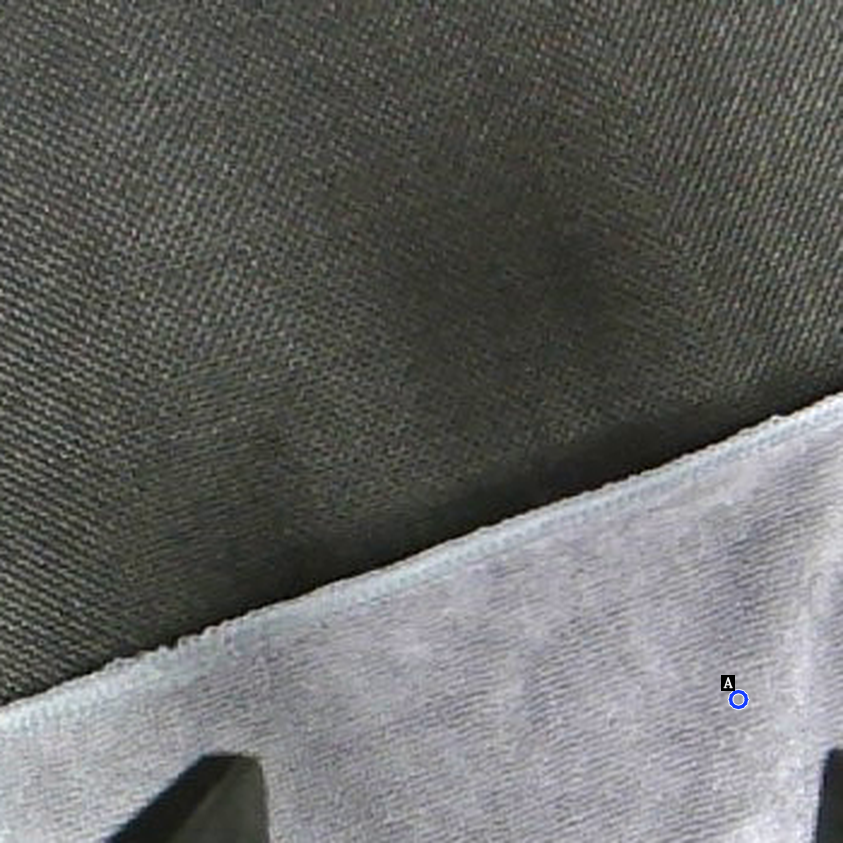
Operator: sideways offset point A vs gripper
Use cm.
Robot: 3.9 centimeters to the right, roughly.
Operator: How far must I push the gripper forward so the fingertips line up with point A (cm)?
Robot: Roughly 9.7 centimeters.
